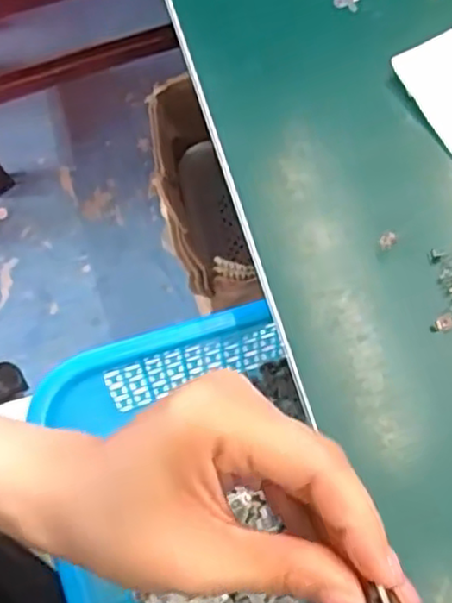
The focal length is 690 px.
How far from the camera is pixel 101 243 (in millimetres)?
1157

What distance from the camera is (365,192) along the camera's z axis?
1.184ft

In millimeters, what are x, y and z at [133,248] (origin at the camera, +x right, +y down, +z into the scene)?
(-148, -84, 1148)

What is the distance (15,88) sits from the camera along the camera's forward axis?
1.00 meters

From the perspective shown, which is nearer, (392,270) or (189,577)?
(189,577)

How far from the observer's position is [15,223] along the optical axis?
47.07 inches

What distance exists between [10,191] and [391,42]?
0.94 metres

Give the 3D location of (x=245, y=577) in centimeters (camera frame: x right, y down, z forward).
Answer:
(0.6, 8.4, 20.7)

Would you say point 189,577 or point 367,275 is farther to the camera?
point 367,275

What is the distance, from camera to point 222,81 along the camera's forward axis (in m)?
0.39

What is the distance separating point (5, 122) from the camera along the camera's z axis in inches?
50.09

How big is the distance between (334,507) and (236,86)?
263 mm

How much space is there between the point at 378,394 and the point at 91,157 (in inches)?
39.37

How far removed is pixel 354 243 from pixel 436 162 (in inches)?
2.68

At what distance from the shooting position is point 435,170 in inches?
14.41

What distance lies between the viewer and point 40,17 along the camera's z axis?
120.5 centimetres

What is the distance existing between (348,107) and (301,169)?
0.05m

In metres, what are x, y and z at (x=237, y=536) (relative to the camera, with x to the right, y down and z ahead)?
(0.004, 0.073, 0.212)

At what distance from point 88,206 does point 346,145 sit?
0.86 meters

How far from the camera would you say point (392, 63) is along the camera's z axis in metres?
0.38
